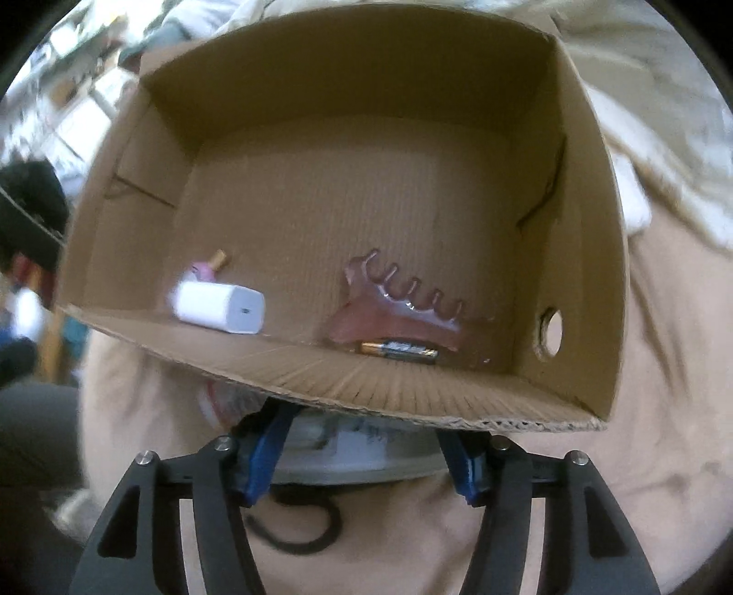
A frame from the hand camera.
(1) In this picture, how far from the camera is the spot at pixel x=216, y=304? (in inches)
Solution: Close to 5.6 inches.
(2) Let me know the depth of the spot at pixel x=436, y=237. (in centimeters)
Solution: It's 16.5 centimeters away.
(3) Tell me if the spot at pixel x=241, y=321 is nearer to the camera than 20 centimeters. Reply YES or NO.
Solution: YES
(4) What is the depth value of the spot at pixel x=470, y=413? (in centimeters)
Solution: It's 7.2 centimeters away.
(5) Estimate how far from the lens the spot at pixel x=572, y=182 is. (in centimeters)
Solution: The camera is 8.3 centimeters from the spot at pixel x=572, y=182.
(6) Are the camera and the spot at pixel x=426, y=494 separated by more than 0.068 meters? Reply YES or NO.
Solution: YES
